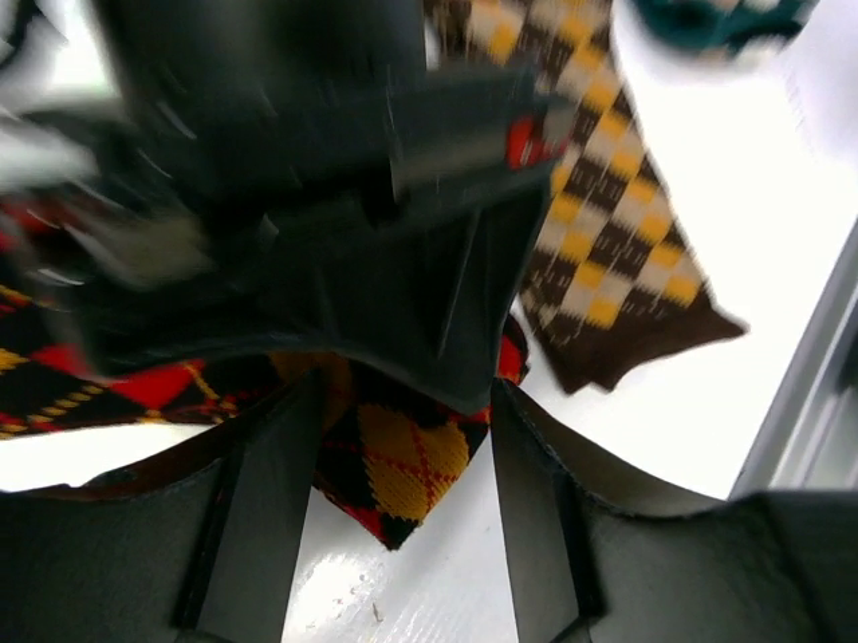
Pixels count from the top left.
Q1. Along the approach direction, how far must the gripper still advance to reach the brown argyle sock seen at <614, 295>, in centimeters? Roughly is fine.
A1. 6 centimeters

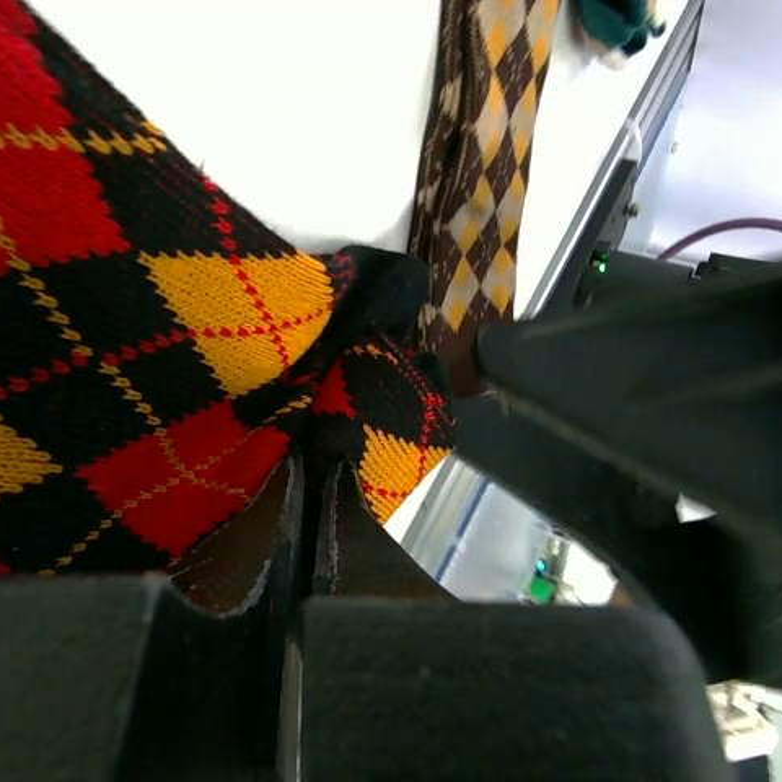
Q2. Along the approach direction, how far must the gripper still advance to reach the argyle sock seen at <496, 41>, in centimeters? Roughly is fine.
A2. 12 centimeters

